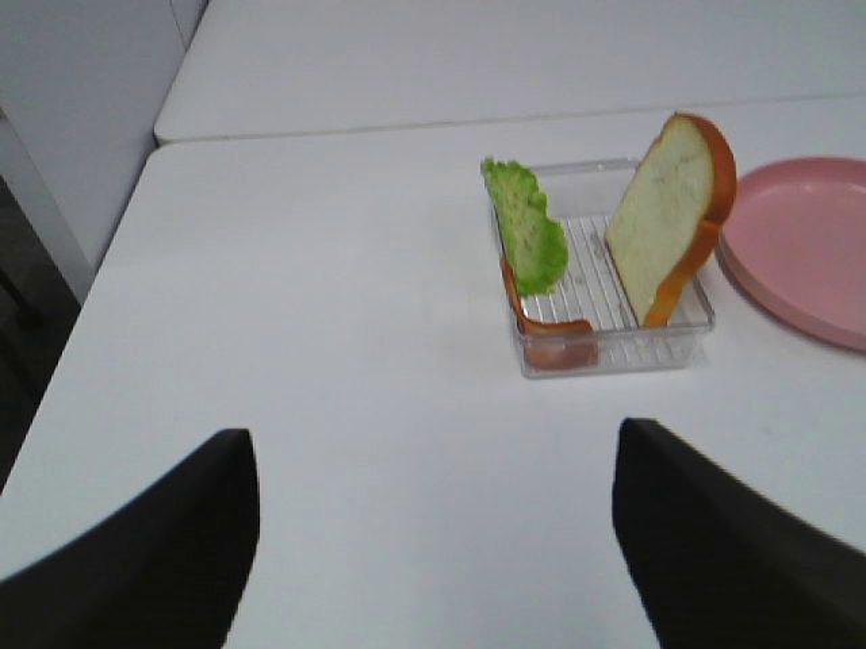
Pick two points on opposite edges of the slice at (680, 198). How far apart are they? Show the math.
Actual span: about 13.8 cm
Opposite edges: (628, 297), (718, 129)
Apparent span = sqrt((718 - 628)^2 + (297 - 129)^2) = 191 px
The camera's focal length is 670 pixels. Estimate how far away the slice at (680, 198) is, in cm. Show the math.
Distance = focal length * actual span / apparent span = 670 * 13.8 / 191 = 48.4 cm
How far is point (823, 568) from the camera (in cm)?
7.2
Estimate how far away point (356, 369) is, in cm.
49.3
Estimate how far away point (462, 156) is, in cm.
67.5
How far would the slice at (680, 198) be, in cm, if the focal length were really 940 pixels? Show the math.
Distance = focal length * actual span / apparent span = 940 * 13.8 / 191 = 67.9 cm
